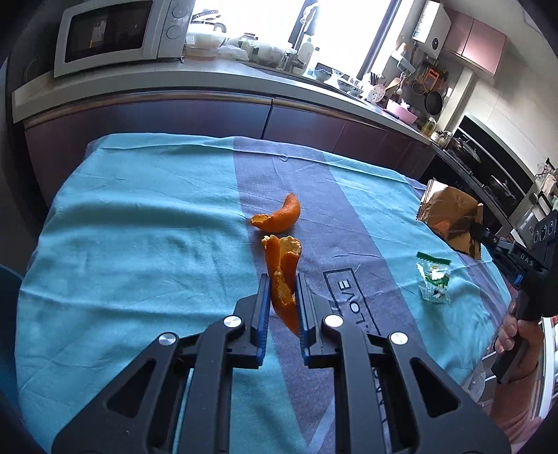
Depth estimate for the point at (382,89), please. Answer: 126 cm.
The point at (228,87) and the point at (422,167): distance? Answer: 151 cm.
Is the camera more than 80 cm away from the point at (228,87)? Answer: No.
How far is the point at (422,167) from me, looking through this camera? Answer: 134 cm.
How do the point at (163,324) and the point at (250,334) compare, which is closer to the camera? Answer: The point at (250,334).
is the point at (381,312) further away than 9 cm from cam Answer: Yes.
